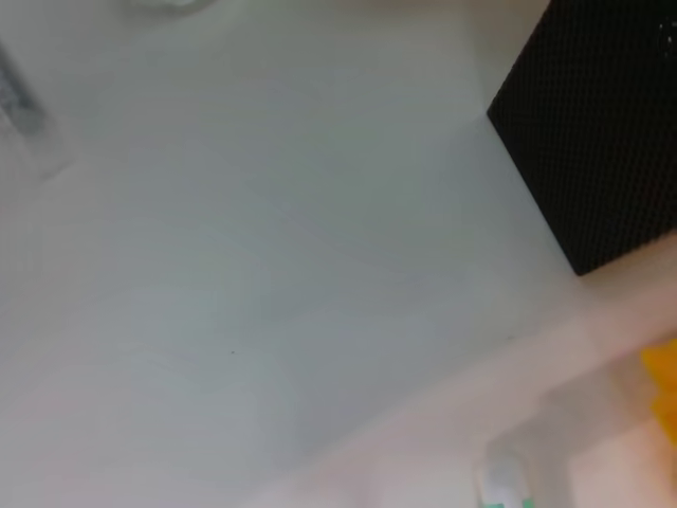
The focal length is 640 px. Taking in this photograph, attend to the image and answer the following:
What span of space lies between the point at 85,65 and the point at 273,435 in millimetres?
153

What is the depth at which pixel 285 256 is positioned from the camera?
0.228 metres

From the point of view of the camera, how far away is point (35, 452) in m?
0.209

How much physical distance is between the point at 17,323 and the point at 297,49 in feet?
0.461

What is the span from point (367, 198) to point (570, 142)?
7.2cm

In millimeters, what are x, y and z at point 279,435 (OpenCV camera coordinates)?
(-22, 60, 213)

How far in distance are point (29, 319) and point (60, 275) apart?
0.057ft

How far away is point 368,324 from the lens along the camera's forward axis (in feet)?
0.732

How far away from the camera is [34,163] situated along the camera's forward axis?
0.760ft

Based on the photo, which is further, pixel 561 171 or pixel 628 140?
pixel 561 171

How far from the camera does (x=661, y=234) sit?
0.178 meters

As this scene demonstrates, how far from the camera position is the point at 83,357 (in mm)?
216

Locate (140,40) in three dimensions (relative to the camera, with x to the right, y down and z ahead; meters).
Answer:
(-0.078, -0.081, 0.245)

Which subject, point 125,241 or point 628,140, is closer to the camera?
point 628,140

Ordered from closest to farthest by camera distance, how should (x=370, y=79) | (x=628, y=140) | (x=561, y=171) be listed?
(x=628, y=140)
(x=561, y=171)
(x=370, y=79)

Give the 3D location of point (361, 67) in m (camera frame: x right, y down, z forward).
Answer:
(0.006, -0.072, 0.246)

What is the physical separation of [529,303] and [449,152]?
62mm

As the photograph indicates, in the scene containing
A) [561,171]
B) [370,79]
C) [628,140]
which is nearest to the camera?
[628,140]

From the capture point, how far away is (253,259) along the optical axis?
0.227 m

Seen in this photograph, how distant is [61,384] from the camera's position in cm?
21.4

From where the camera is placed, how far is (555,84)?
192 millimetres

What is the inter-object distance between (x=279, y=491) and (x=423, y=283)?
85mm
